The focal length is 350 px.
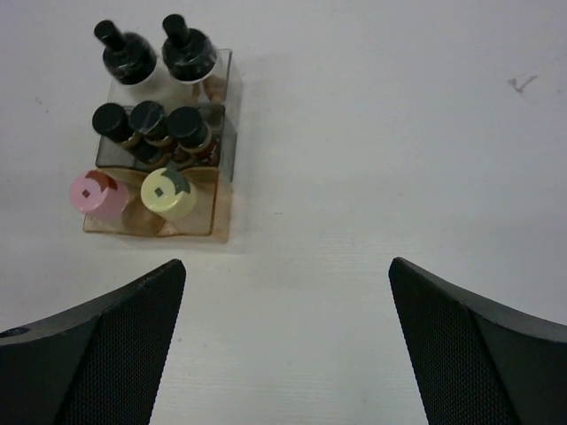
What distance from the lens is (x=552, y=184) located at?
39.8 cm

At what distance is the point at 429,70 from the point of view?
45.7 centimetres

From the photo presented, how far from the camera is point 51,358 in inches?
2.74

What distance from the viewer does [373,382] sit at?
374mm

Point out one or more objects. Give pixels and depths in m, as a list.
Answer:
- pink-capped jar [93, 193]: 0.357 m
- yellow-green-capped jar [168, 193]: 0.345 m
- stepped rack [221, 217]: 0.409 m

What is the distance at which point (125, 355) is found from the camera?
10.0cm

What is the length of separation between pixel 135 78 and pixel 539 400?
45.2 cm

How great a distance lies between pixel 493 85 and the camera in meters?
0.439

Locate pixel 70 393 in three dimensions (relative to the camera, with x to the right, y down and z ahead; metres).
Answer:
(-0.048, 0.038, 0.075)

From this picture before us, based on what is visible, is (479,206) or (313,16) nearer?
(479,206)

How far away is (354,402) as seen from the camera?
37.2 centimetres

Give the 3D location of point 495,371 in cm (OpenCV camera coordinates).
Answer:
(4.4, 3.3, 7.5)

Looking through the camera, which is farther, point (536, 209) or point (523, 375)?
point (536, 209)

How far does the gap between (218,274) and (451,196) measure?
296 millimetres

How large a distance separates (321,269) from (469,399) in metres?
0.328

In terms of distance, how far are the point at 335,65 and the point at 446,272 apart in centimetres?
30.8

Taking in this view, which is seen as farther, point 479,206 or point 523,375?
point 479,206

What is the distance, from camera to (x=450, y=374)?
9.6 cm
